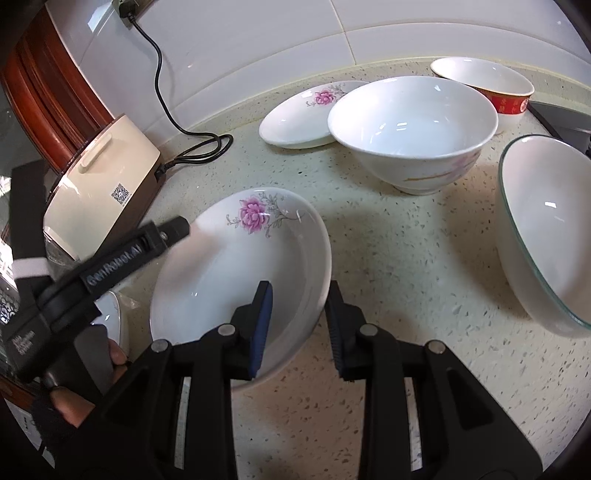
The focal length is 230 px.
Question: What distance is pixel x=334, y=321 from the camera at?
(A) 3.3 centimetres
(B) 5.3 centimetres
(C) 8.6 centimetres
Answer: (C)

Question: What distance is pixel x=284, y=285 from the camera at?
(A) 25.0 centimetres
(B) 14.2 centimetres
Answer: (B)

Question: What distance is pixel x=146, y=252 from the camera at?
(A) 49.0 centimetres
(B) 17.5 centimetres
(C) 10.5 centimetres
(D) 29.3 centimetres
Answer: (C)

